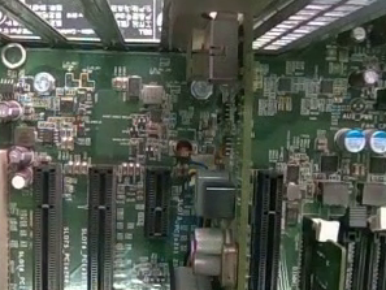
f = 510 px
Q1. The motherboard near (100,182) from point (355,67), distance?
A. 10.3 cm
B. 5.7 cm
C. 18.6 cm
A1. A.

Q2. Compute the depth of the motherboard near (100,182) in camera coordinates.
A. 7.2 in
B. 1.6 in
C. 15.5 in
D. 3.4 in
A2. A.

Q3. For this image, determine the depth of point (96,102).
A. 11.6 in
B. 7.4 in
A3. B.

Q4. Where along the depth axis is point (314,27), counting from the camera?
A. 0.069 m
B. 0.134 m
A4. B.

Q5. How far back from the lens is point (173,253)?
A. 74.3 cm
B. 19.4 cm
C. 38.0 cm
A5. B.

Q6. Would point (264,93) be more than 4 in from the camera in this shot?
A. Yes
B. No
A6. A.

